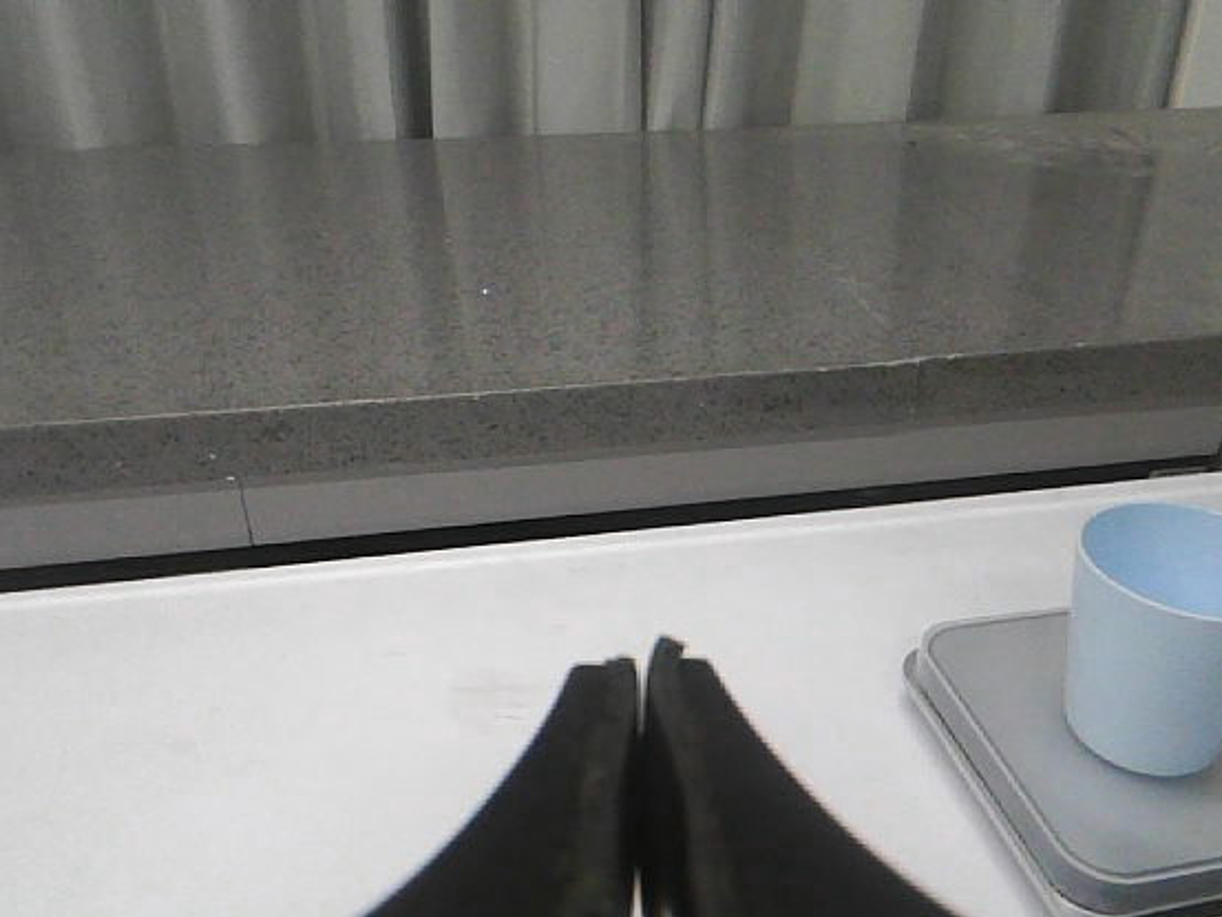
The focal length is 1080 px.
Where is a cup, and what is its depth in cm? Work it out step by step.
Location: (1139, 712)
Opposite edges: (1157, 773), (1201, 509)
Apparent size = sqrt((1201 - 1157)^2 + (773 - 509)^2) = 268 px
Physical size: about 10.0 cm
Depth = focal length * physical size / apparent size = 1080 * 10.0 / 268 = 40.3 cm
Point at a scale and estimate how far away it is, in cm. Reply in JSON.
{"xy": [1194, 889], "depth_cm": 37.3}
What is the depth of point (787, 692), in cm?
50.5
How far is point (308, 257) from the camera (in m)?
0.77
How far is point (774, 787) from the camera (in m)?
0.09
